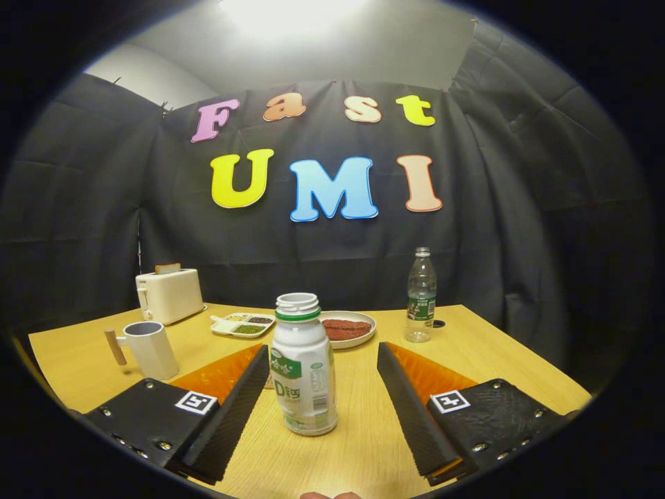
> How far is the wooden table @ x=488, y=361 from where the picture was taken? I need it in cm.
28.6
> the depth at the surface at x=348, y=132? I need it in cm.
88.6
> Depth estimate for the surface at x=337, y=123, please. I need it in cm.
89.1
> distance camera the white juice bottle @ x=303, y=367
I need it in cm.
15.7
